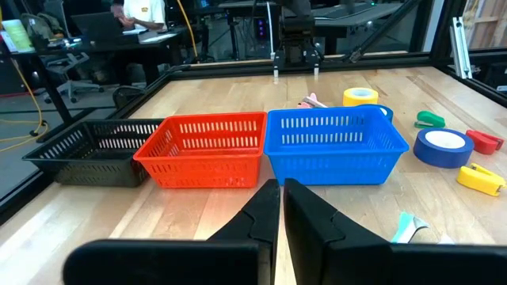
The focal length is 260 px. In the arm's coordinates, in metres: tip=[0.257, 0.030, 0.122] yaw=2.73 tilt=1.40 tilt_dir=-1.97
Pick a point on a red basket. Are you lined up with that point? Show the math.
Red basket: at (200, 142)
Where the gripper would land, going straight down: below the image
Gap right in the image ≈ -0.109 m
Gap up in the image ≈ 0.265 m
Image right, in the arm's axes = (cos(yaw), sin(yaw)) = (cos(2.73), sin(2.73)) = (-0.916, 0.400)
Image up, in the arm's axes = (-sin(yaw), cos(yaw)) = (-0.400, -0.916)
Move = gap right × image right + gap up × image up = -0.109 × (-0.916, 0.400) + 0.265 × (-0.400, -0.916) = (-0.006, -0.286) m
Goal = tip + move = (0.257, 0.030) + (-0.006, -0.286) = (0.251, -0.256) m
Length of the move = √((-0.006)² + (-0.286)²) = 0.286 m
Lined up (within 0.02 m)? 0.286 ≥ 0.02, so no
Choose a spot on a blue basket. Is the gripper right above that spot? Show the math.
Blue basket: at (349, 154)
Where the gripper would land, going straight down: below the image
Gap right in the image ≈ 0.083 m
Gap up in the image ≈ 0.150 m
Image right, in the arm's axes = (cos(yaw), sin(yaw)) = (cos(2.73), sin(2.73)) = (-0.916, 0.400)
Image up, in the arm's axes = (-sin(yaw), cos(yaw)) = (-0.400, -0.916)
Move = gap right × image right + gap up × image up = 0.083 × (-0.916, 0.400) + 0.150 × (-0.400, -0.916) = (-0.136, -0.104) m
Goal = tip + move = (0.257, 0.030) + (-0.136, -0.104) = (0.121, -0.074) m
Length of the move = √((-0.136)² + (-0.104)²) = 0.171 m
Lined up (within 0.02 m)? 0.171 ≥ 0.02, so no
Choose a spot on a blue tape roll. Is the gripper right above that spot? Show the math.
Blue tape roll: at (442, 146)
Where the gripper would land, going straight down: below the image
Gap right in the image ≈ 0.218 m
Gap up in the image ≈ 0.197 m
Image right, in the arm's axes = (cos(yaw), sin(yaw)) = (cos(2.73), sin(2.73)) = (-0.916, 0.400)
Image up, in the arm's axes = (-sin(yaw), cos(yaw)) = (-0.400, -0.916)
Move = gap right × image right + gap up × image up = 0.218 × (-0.916, 0.400) + 0.197 × (-0.400, -0.916) = (-0.278, -0.093) m
Goal = tip + move = (0.257, 0.030) + (-0.278, -0.093) = (-0.021, -0.063) m
Length of the move = √((-0.278)² + (-0.093)²) = 0.293 m
Lined up (within 0.02 m)? 0.293 ≥ 0.02, so no
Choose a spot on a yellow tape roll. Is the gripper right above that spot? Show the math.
Yellow tape roll: at (358, 96)
Where the gripper would land, going straight down: below the image
Gap right in the image ≈ 0.158 m
Gap up in the image ≈ 0.342 m
Image right, in the arm's axes = (cos(yaw), sin(yaw)) = (cos(2.73), sin(2.73)) = (-0.916, 0.400)
Image up, in the arm's axes = (-sin(yaw), cos(yaw)) = (-0.400, -0.916)
Move = gap right × image right + gap up × image up = 0.158 × (-0.916, 0.400) + 0.342 × (-0.400, -0.916) = (-0.282, -0.250) m
Goal = tip + move = (0.257, 0.030) + (-0.282, -0.250) = (-0.025, -0.220) m
Length of the move = √((-0.282)² + (-0.250)²) = 0.377 m
Lined up (within 0.02 m)? 0.377 ≥ 0.02, so no
